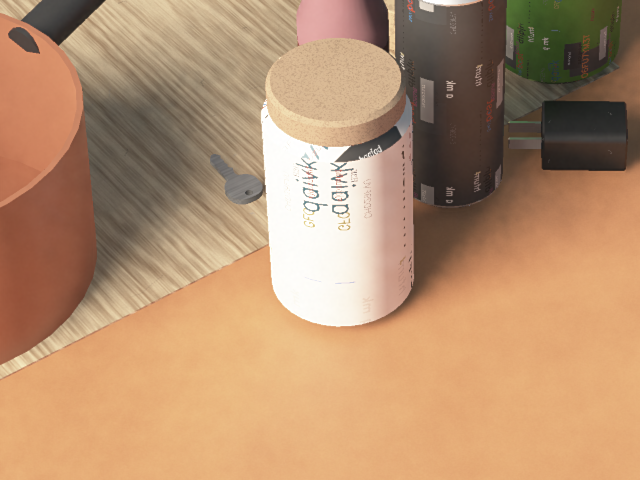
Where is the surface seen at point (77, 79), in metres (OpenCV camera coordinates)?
(-0.114, -0.075, 1.144)

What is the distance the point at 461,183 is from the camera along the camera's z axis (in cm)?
119.5

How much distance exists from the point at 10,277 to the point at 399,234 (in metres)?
0.179

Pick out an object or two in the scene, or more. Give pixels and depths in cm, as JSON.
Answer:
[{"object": "plug", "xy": [577, 135], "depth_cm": 121.4}, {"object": "jar", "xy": [339, 181], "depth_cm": 108.4}]

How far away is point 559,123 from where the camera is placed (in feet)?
4.002

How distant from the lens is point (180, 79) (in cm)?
129.3

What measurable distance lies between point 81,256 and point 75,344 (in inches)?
1.65

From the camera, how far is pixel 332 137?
1070mm

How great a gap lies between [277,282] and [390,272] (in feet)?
0.185

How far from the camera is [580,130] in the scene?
3.987 feet

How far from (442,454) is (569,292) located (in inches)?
4.76

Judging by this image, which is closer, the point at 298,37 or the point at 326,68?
the point at 326,68

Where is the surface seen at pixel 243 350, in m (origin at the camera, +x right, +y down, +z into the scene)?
(-0.036, 0.052, 1.145)

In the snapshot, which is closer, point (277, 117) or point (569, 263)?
point (277, 117)

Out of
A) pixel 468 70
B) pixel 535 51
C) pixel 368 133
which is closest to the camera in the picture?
pixel 368 133

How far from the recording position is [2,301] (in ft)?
3.664

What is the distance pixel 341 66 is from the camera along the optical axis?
1.094 metres

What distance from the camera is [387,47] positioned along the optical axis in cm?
119.0
